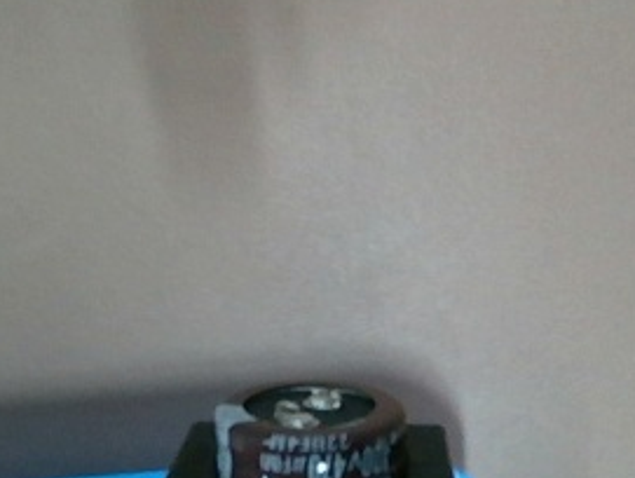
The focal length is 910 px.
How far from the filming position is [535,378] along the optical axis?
0.314 metres

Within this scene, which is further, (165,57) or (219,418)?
(165,57)

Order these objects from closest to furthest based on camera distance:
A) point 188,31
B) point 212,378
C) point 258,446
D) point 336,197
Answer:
point 258,446 < point 188,31 < point 336,197 < point 212,378

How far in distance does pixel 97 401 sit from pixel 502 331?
13.6 centimetres

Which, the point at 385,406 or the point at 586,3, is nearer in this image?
the point at 385,406

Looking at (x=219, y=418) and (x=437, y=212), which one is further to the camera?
(x=437, y=212)

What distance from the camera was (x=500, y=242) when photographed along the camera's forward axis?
29.4 cm

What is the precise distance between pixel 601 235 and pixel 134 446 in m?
0.170

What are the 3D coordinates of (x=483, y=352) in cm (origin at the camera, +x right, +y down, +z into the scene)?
(5.7, 3.8, 30.8)

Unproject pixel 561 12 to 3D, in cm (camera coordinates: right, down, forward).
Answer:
(7.4, -6.9, 26.8)

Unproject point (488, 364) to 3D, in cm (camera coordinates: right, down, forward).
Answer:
(5.9, 4.2, 31.1)

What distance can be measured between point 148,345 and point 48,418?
42 millimetres

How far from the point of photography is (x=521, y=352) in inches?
12.18

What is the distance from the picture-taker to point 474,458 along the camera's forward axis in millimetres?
324

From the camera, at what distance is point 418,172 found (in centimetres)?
28.3

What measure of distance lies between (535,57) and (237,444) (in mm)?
178

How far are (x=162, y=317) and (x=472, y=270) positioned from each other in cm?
10.1

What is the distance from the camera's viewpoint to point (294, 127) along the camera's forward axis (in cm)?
27.6

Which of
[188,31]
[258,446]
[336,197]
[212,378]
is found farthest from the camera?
[212,378]

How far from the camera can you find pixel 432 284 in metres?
0.298

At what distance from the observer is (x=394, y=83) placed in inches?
10.74

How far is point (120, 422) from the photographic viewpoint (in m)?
0.309

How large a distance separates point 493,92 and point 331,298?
0.084 meters
